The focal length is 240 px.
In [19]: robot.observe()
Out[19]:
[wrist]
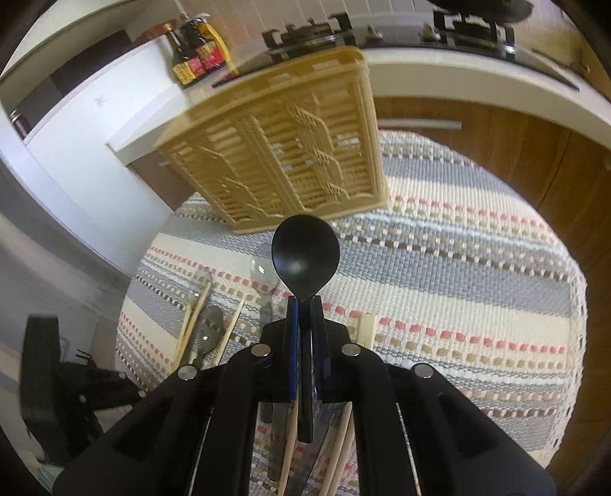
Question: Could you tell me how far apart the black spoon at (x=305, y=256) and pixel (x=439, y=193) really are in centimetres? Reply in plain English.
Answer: Straight line: 18.1 cm.

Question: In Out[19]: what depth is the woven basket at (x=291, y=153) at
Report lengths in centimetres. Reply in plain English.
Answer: 17.5 cm, roughly.

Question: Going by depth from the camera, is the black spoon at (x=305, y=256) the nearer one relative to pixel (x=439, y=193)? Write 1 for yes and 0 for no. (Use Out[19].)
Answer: 1

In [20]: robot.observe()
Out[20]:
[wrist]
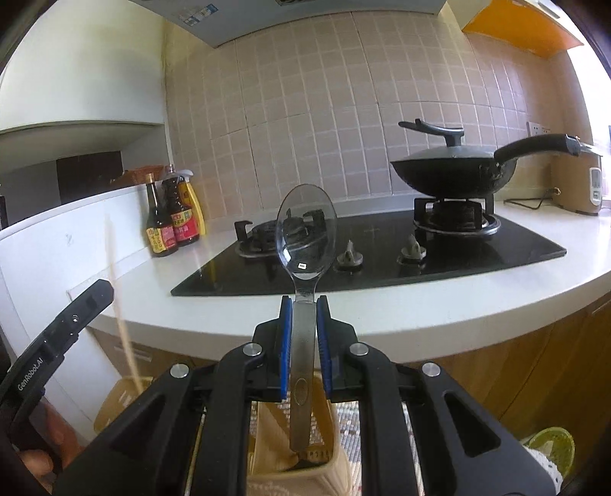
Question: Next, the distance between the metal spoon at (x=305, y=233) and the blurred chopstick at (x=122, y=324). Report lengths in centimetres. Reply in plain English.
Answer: 39.7 cm

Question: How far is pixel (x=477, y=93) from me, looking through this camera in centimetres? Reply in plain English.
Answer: Roughly 53.5 cm from the viewpoint.

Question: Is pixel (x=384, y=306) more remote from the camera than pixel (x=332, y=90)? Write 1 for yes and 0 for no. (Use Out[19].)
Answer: 1

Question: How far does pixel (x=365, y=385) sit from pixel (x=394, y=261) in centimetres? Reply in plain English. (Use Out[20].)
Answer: Looks like 31.2 cm.

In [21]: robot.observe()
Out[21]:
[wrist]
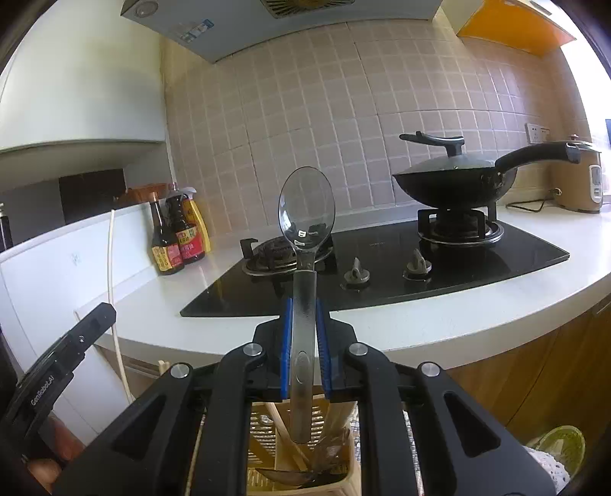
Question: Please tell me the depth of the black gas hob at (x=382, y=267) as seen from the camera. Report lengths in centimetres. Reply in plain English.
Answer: Somewhere near 39.9 cm.

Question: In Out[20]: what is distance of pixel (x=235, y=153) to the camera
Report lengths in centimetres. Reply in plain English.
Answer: Roughly 78.3 cm.

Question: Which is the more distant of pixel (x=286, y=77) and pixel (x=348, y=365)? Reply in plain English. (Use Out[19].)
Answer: Pixel (x=286, y=77) is deeper.

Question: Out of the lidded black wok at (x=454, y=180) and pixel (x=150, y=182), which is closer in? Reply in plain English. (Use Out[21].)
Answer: Should be the lidded black wok at (x=454, y=180).

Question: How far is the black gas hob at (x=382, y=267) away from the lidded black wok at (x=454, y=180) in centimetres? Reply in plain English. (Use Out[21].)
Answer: 21.0 cm

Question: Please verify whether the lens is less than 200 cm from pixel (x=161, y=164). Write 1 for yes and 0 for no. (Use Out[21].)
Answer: 1

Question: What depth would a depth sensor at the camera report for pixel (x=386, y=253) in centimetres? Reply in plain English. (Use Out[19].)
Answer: It's roughly 20.5 cm from the lens.

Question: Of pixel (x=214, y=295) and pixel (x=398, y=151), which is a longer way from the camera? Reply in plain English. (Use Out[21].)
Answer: Pixel (x=398, y=151) is the farther one.

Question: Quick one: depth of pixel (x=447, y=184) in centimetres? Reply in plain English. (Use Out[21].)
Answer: 35.8 cm.

